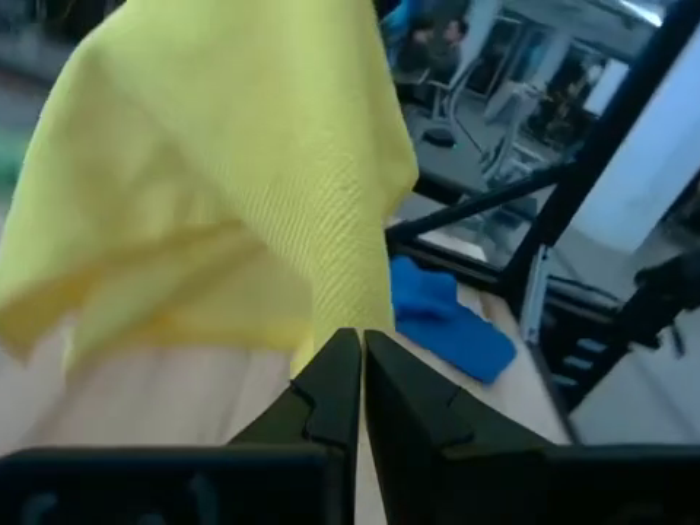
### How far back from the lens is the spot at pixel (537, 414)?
~44.9 centimeters

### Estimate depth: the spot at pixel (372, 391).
~8.8 centimeters

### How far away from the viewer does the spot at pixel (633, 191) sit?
~323.4 centimeters

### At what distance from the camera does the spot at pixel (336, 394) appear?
~7.2 centimeters

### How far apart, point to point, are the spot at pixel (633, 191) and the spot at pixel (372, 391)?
~368.6 centimeters

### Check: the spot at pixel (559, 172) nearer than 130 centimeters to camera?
yes

